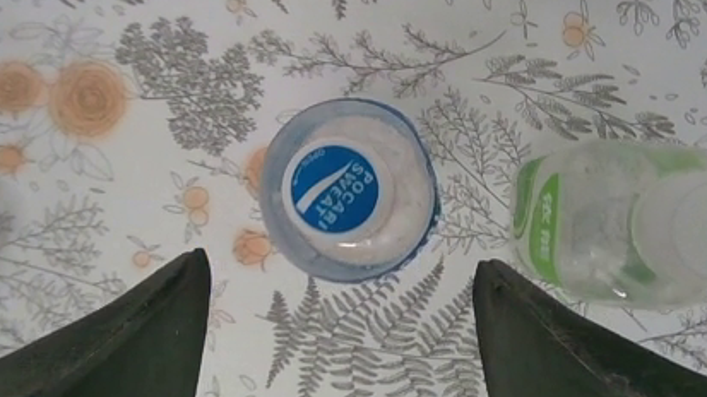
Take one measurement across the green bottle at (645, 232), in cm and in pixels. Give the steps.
Actual size ≈ 5.4 cm
Edges: (641, 307), (650, 145)
Size in the image = √((650 - 641)² + (307 - 145)²) = 162 px
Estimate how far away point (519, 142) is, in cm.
34.0
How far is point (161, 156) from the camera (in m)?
0.350
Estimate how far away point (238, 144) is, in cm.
34.8
